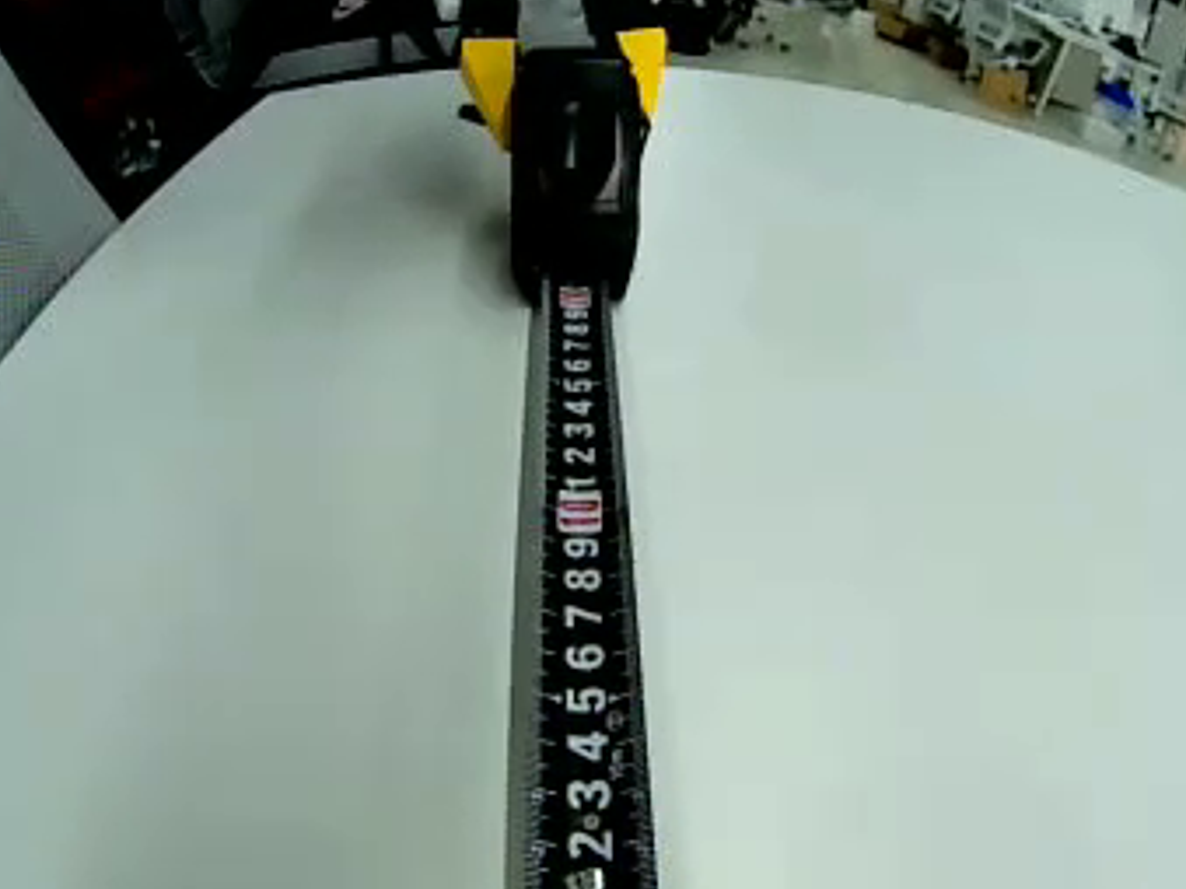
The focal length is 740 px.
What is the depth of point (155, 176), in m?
0.714
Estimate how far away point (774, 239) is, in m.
0.306
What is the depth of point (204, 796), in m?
0.141
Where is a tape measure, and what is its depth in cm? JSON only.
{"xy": [582, 817], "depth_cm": 12.9}
